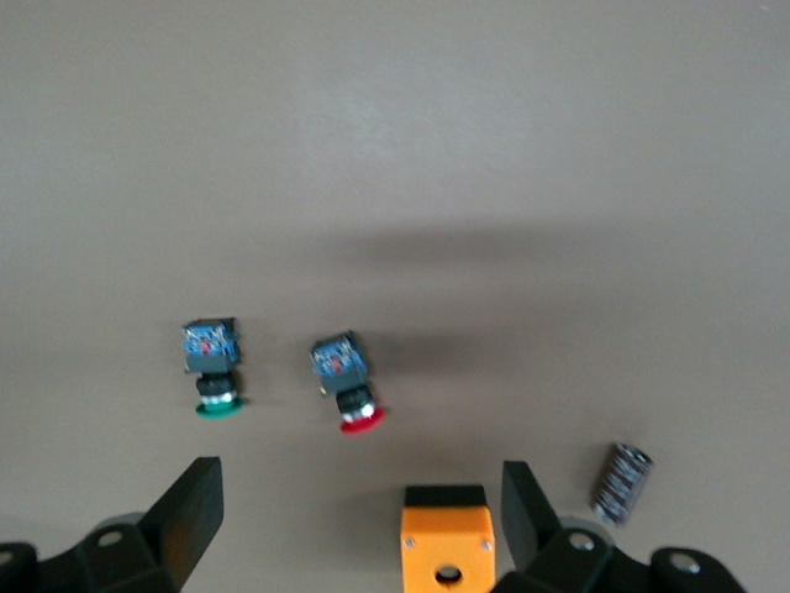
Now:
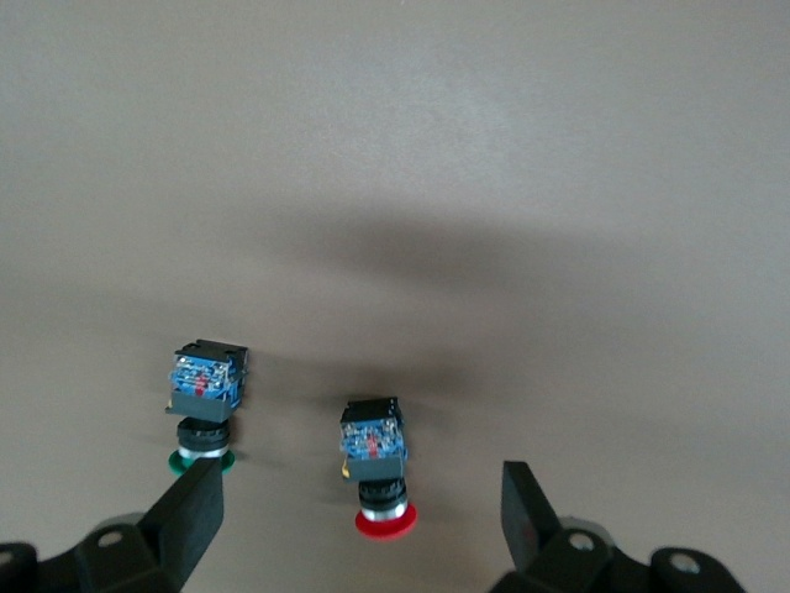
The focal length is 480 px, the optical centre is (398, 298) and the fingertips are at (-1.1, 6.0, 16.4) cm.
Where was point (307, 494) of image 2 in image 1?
[303, 421]
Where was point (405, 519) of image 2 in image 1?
[374, 416]
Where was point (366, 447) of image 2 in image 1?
[333, 367]
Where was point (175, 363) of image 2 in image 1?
[184, 335]
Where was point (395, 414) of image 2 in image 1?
[349, 339]
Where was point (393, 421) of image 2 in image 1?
[346, 343]
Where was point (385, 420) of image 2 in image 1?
[340, 343]
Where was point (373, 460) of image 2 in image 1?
[339, 375]
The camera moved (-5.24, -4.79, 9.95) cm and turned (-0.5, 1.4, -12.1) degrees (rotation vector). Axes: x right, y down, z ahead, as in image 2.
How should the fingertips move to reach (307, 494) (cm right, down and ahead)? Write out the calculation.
Match in image 1: (303, 421)
Lens distortion: small
With the camera's turn undone = (303, 421) rotated by (0.5, -1.4, 12.1) degrees = (268, 393)
Disparity in y = 393 - 494 = -101 px
Pixels from centre = 393 - 298 = 95 px
Depth = (focal length * move down - pixels from centre * move ahead) / disparity = (480 * (-4.79) - 95 * 9.95) / (-101) = (-2299.2 - 945.25) / (-101) = -3244.45 / (-101) = 32.1 cm
Right of the camera = (x - centre x) * depth / focal length = (307 - 398) * 32.1 / 480 = -6.1 cm
Down from the camera = (y - centre y) * depth / focal length = (494 - 298) * 32.1 / 480 = 13.1 cm
From the fingertips = (right, down, depth) - fingertips = (-6.1, 13.1, 32.1) - (-1.1, 6.0, 16.4) = (-5.0, 7.1, 15.7) cm
Would closing now pinch that exact spot? no
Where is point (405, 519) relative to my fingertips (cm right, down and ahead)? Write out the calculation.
Match in image 1: (374, 416)
Lens distortion: small
With the camera's turn undone = (374, 416) rotated by (0.5, -1.4, 12.1) degrees = (339, 403)
Disparity in y = 403 - 519 = -116 px
Pixels from centre = 403 - 298 = 105 px
Depth = (focal length * move down - pixels from centre * move ahead) / disparity = (480 * (-4.79) - 105 * 9.95) / (-116) = (-2299.2 - 1044.75) / (-116) = -3343.95 / (-116) = 28.8 cm
Right of the camera = (x - centre x) * depth / focal length = (405 - 398) * 28.8 / 480 = 0.4 cm
Down from the camera = (y - centre y) * depth / focal length = (519 - 298) * 28.8 / 480 = 13.3 cm
From the fingertips = (right, down, depth) - fingertips = (0.4, 13.3, 28.8) - (-1.1, 6.0, 16.4) = (1.5, 7.3, 12.4) cm
Would closing now pinch that exact spot? no
